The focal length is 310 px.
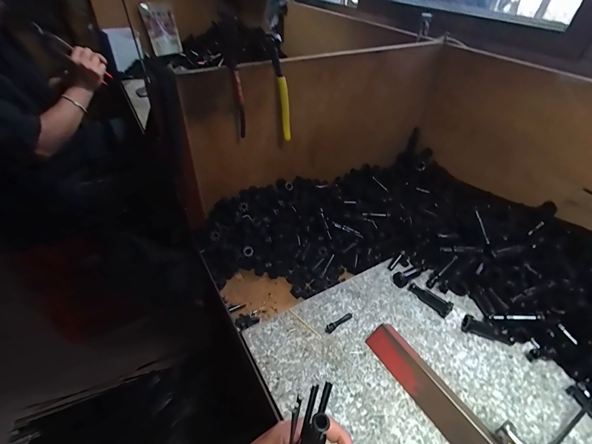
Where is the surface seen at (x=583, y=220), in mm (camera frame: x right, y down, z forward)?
(503, -3, 543)

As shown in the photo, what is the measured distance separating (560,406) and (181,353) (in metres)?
1.170

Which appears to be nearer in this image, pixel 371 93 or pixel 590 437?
pixel 590 437

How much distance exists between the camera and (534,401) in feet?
1.282

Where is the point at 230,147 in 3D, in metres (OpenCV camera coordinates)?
(-0.114, -0.128, 0.536)

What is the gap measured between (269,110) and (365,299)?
0.351 meters

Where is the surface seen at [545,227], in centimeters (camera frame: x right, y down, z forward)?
(43.0, 0.9, 53.7)

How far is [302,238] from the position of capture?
0.592 m

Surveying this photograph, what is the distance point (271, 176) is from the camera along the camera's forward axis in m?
0.656

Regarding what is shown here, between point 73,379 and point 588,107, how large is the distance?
1.705 metres

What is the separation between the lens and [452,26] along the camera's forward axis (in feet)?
2.851

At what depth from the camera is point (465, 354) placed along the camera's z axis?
1.416ft

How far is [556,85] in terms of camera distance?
522 mm

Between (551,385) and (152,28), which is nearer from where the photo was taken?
(551,385)

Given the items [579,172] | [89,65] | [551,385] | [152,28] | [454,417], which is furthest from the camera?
[152,28]

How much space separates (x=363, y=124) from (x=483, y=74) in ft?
0.806

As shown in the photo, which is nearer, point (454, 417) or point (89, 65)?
point (454, 417)

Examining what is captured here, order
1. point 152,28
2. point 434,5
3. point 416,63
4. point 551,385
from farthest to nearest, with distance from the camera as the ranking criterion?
point 152,28 > point 434,5 > point 416,63 > point 551,385

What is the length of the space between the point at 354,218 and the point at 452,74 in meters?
0.384

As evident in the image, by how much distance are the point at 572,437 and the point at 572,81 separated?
51.7cm

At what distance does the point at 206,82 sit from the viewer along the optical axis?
0.468 m

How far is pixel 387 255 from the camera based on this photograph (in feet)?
1.831

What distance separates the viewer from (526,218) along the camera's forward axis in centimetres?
55.6
